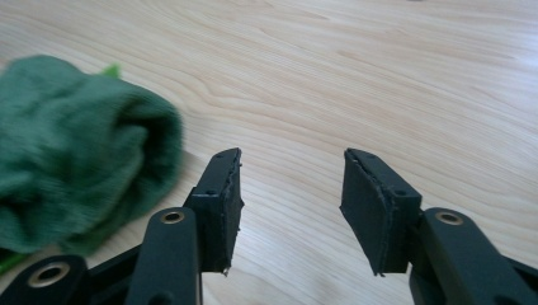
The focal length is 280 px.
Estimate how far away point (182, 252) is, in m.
0.057
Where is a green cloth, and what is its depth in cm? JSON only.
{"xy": [90, 130], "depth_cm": 14.6}
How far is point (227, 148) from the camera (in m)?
0.204
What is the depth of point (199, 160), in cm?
19.9
